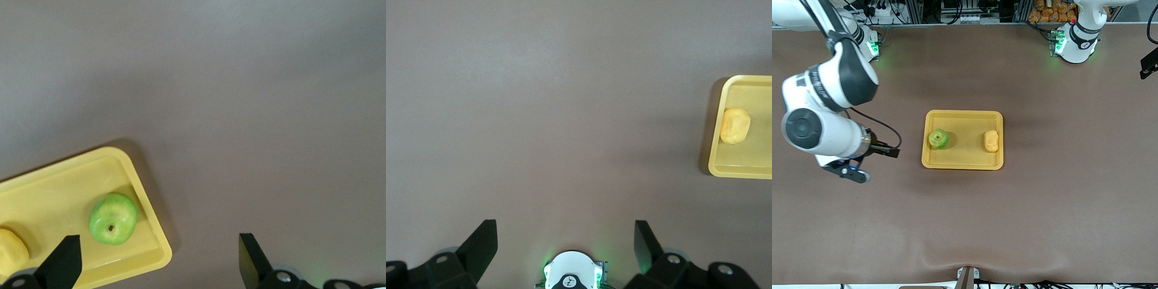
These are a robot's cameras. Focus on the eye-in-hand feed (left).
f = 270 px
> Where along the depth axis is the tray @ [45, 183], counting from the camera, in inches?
roughly 18.1 inches
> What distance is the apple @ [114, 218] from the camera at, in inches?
roughly 16.6 inches
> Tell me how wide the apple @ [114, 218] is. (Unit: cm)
roughly 7.4 centimetres
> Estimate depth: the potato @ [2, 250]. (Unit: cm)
roughly 45.6 centimetres
